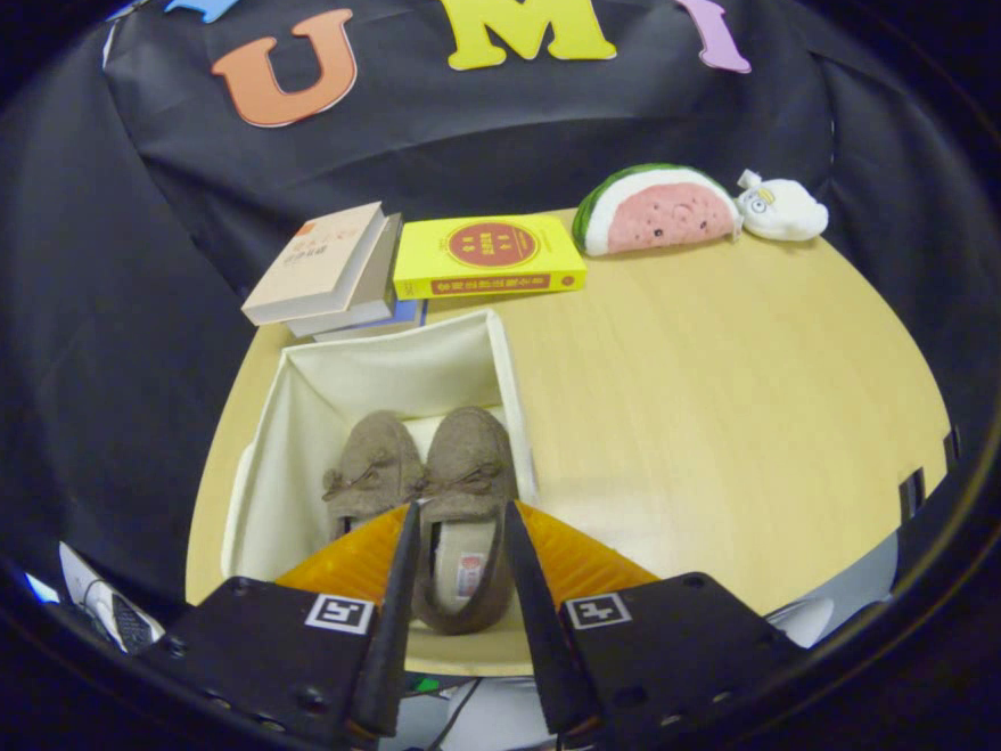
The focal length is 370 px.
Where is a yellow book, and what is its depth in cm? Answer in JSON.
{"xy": [487, 253], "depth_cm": 52.0}
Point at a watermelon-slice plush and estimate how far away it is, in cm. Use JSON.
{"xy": [659, 205], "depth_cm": 46.5}
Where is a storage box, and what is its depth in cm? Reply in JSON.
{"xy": [427, 370], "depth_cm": 30.7}
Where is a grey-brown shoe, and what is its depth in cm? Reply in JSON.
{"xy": [376, 464], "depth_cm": 29.3}
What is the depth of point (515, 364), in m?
0.442
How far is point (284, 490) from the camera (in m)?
0.235
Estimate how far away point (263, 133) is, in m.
0.584
